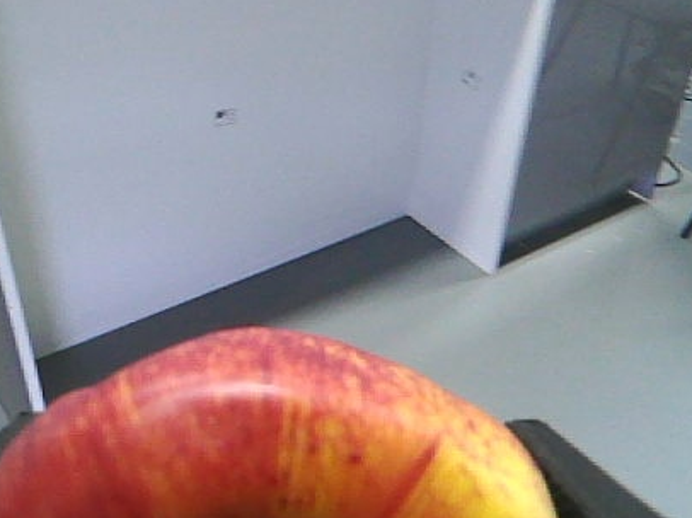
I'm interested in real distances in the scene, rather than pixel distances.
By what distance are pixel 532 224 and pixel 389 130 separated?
425mm

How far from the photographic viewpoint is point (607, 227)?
2.307 m

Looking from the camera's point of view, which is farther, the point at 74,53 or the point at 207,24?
the point at 207,24

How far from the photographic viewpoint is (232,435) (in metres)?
0.085

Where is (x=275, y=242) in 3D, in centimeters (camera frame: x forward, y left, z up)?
(204.4, 17.4, 3.9)

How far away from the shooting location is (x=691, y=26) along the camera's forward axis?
208.9cm

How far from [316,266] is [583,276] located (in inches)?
25.93

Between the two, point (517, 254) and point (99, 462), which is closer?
point (99, 462)

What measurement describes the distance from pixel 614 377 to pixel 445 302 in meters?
0.405

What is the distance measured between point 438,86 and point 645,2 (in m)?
0.475

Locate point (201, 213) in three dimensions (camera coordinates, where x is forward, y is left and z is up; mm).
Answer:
(1843, 319, 100)

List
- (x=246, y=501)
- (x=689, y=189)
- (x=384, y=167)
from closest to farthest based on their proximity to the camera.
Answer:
(x=246, y=501), (x=384, y=167), (x=689, y=189)

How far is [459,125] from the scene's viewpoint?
2.036m

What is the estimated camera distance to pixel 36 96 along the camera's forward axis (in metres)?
1.419

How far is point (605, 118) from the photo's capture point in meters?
2.080

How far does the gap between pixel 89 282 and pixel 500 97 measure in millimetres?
981

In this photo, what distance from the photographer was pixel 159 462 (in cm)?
8.4

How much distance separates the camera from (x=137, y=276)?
1.825m

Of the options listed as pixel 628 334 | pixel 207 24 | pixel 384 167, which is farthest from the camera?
pixel 384 167

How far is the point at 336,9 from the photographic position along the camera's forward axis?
1784 mm

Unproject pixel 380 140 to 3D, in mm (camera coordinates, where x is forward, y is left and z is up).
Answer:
(2088, -84, 293)

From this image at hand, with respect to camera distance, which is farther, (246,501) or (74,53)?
(74,53)

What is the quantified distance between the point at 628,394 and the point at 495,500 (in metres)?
1.831
